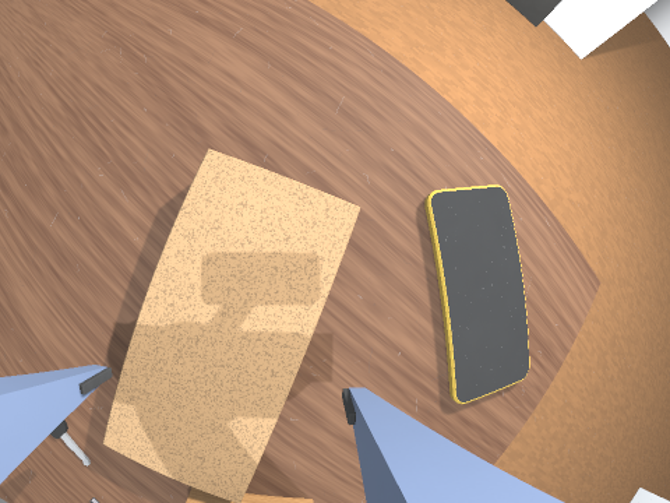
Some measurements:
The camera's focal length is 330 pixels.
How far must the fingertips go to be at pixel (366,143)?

Approximately 7.5 inches

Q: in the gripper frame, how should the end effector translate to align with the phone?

6.3 inches right; 0.8 inches up

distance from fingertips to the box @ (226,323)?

Approximately 2.8 inches

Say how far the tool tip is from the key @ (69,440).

Approximately 7.8 inches

